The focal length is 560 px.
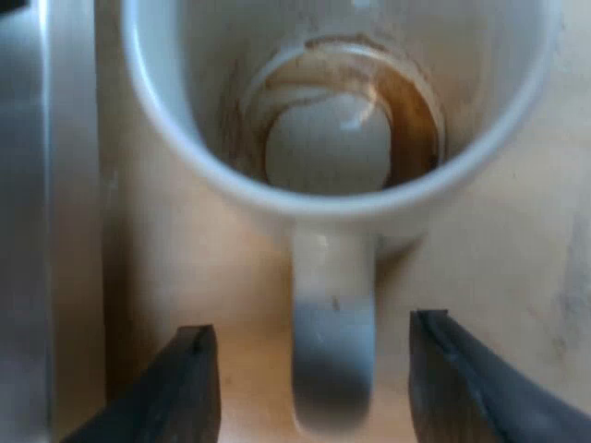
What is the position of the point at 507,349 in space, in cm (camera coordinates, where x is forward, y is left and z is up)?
(18.5, -6.6, -3.8)

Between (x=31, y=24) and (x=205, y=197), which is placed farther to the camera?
(x=205, y=197)

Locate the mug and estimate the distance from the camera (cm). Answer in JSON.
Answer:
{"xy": [332, 148], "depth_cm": 19.9}

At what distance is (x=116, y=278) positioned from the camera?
0.20m

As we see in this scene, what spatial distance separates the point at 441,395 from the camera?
0.350ft

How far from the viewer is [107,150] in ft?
0.66

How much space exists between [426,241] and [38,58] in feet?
0.42

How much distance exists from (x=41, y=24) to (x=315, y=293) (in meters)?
0.11

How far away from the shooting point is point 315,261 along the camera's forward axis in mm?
112

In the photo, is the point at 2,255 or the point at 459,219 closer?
the point at 2,255

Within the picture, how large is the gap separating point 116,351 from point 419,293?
10.3 centimetres

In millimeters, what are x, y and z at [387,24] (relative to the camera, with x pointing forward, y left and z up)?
(196, -29, 72)

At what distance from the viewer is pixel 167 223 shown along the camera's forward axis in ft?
0.65

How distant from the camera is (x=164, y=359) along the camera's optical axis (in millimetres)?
100

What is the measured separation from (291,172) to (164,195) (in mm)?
45

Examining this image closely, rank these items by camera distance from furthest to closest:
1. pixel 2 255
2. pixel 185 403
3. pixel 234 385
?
1. pixel 234 385
2. pixel 2 255
3. pixel 185 403

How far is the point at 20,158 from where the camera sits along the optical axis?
14.7cm

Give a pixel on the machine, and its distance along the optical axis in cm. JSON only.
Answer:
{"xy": [23, 231], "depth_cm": 14.4}

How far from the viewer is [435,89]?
7.64 inches
